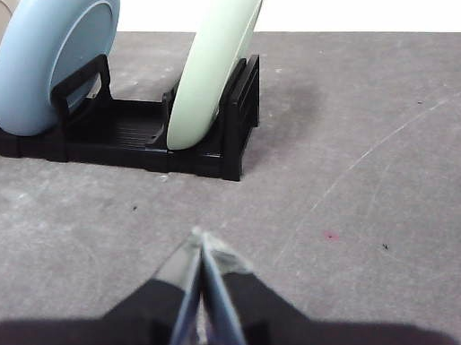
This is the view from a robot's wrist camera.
**Question:** In the wrist camera image, does the gripper need to move up or down to point straight at the light blue plate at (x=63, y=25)?
a) down
b) up
**Answer:** b

**Question:** Would moving the gripper 40cm in its pointing direction leave it still before the light blue plate?
a) No
b) Yes
**Answer:** a

**Question:** How should I move, left or right, to get my gripper in line with the light blue plate?
a) right
b) left
**Answer:** b

